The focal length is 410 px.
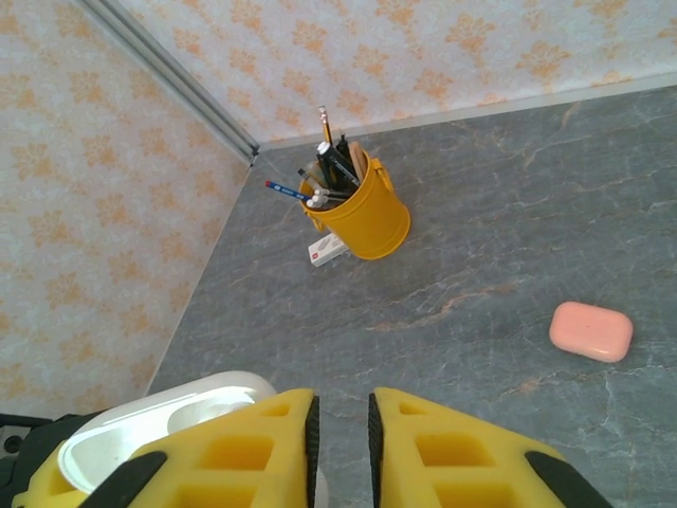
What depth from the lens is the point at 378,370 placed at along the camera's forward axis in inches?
17.97

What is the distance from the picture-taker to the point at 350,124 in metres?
0.721

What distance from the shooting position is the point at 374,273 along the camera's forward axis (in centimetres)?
52.4

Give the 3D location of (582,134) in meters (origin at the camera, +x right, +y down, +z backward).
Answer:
(0.272, -0.131, -0.466)

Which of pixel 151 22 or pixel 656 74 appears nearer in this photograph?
pixel 656 74

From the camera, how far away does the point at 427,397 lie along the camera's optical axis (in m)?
0.413

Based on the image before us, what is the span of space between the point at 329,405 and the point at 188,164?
536 millimetres

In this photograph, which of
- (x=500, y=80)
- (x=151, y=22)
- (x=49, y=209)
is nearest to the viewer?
(x=500, y=80)

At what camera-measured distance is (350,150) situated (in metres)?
0.463

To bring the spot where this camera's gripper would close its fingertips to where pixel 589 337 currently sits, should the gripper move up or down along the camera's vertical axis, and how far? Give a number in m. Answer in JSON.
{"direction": "down", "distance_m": 0.038}

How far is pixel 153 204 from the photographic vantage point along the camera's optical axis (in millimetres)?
727

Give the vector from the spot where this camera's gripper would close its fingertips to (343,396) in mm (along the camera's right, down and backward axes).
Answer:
(0, 128, -370)

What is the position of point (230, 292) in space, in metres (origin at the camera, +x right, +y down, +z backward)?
(-0.179, 0.067, -0.656)

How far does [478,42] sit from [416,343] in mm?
374

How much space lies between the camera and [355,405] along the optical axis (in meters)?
0.450

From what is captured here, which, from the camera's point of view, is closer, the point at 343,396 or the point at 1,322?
the point at 343,396

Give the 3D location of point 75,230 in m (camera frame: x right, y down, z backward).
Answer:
(-0.409, -0.031, -0.627)

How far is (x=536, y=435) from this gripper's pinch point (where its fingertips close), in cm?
32.8

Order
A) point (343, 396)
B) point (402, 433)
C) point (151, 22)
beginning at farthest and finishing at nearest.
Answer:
point (151, 22) → point (343, 396) → point (402, 433)

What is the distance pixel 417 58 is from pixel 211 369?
0.523m

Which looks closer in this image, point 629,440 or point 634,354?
point 629,440

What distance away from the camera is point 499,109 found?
554mm

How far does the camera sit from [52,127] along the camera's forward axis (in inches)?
23.55

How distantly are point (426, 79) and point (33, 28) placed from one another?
0.558 m

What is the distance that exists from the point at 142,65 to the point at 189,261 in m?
0.352

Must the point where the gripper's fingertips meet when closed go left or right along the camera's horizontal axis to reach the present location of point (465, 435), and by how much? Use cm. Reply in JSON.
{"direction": "right", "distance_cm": 2.0}

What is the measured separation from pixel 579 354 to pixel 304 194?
32.8 cm
